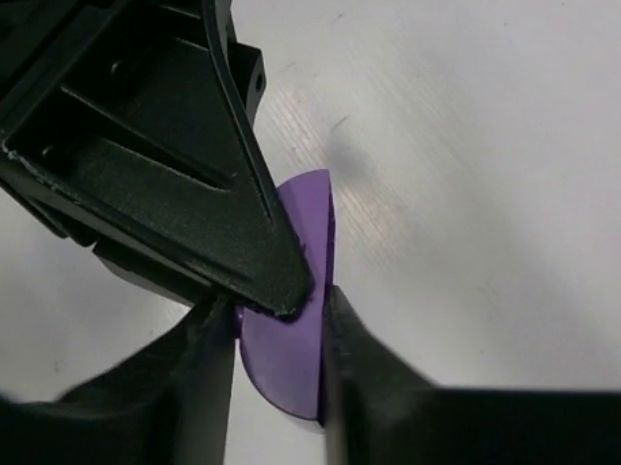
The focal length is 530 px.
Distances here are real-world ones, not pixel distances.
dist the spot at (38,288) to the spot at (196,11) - 356 mm
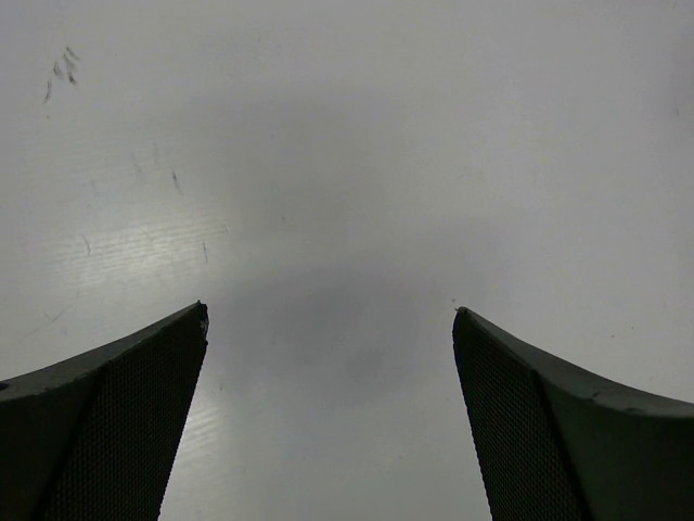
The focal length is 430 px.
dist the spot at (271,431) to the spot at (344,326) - 100 mm
